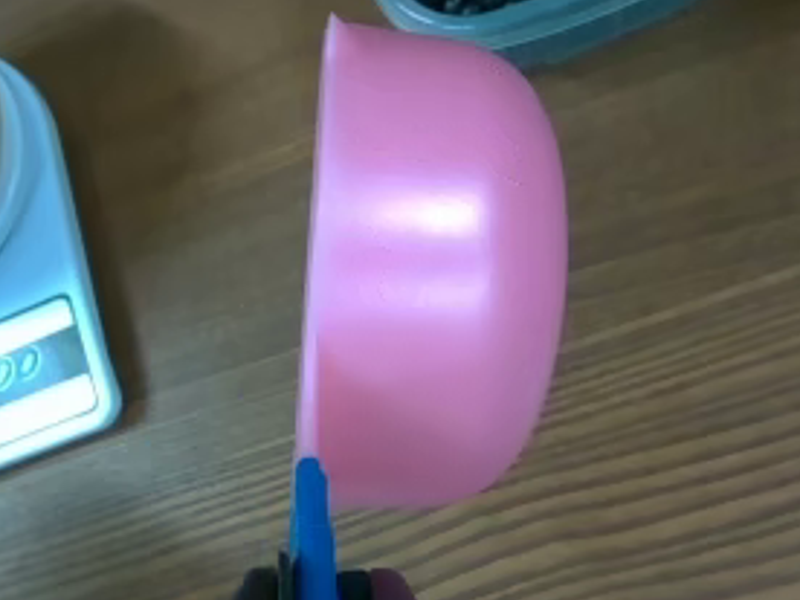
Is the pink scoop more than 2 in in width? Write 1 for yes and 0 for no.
0

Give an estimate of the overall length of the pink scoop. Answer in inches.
2.3 in

